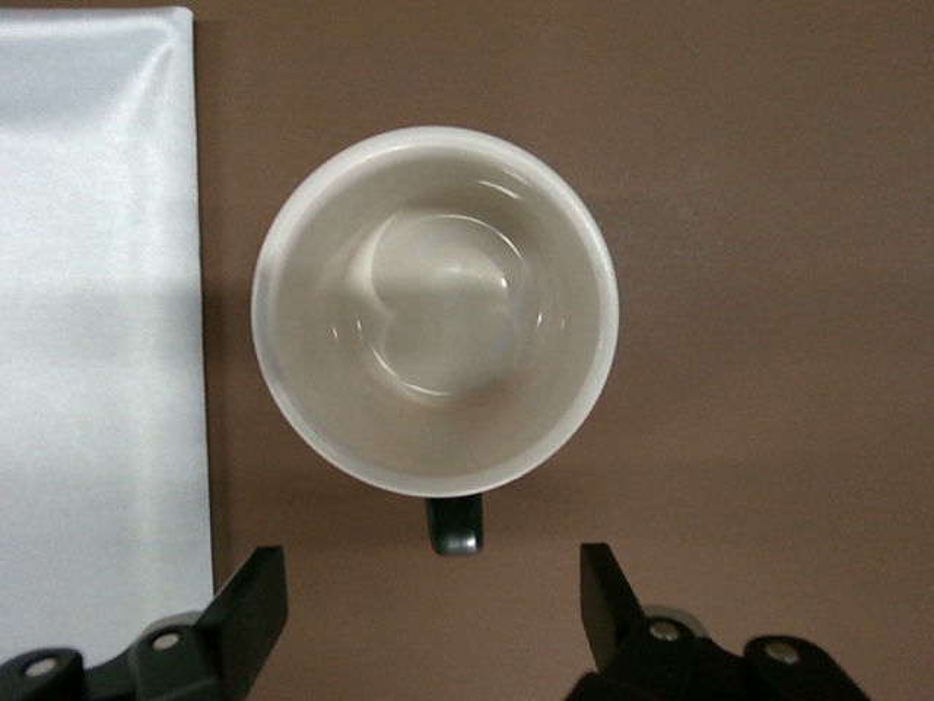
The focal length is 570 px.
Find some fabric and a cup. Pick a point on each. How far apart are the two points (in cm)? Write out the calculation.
Fabric: pixel (105, 532), depth ≈ 22.1 cm
Cup: pixel (435, 303), depth ≈ 20.9 cm
Offset across the image ≈ 15.9 cm
Depth offset = 22.1 - 20.9 = 1.2 cm
Total distance = √(offset across the image² + depth offset²) = √(15.9² + 1.2²) = 15.9 cm
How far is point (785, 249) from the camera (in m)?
0.219
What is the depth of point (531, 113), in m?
0.213
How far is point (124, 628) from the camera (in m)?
0.224
